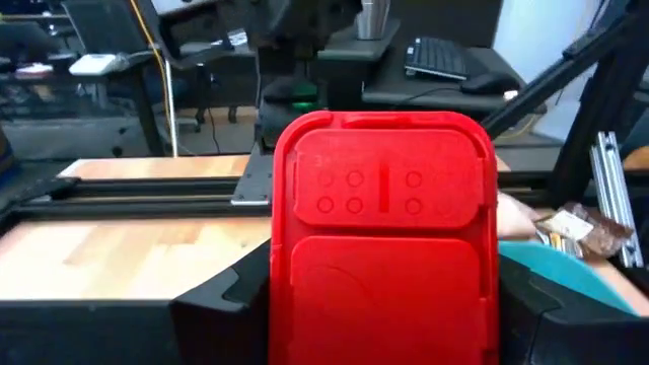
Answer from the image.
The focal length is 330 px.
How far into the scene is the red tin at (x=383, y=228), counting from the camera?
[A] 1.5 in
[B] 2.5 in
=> B
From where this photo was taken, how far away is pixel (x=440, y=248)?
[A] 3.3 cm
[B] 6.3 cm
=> B
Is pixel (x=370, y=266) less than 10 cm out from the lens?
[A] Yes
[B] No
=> A
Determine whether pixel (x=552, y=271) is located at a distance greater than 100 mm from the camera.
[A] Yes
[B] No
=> A
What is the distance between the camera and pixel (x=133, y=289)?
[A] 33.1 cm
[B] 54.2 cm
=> A
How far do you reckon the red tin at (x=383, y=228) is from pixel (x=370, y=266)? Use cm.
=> 0.8 cm
